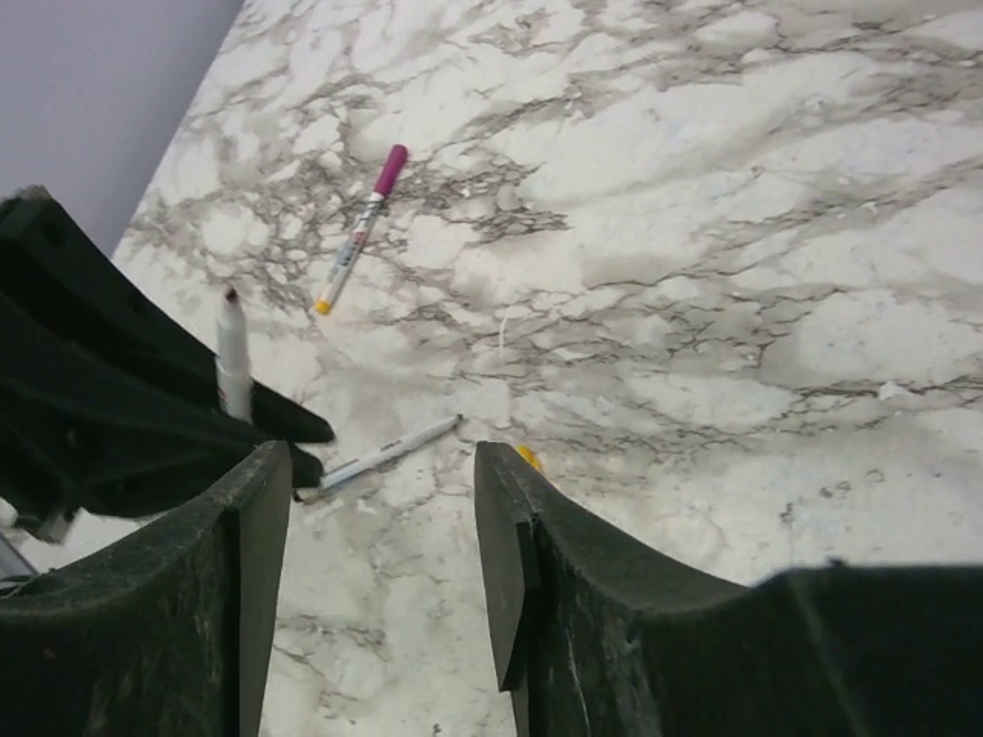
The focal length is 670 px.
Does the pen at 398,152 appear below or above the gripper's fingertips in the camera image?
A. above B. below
A

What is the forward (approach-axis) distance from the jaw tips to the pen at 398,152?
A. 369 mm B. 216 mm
A

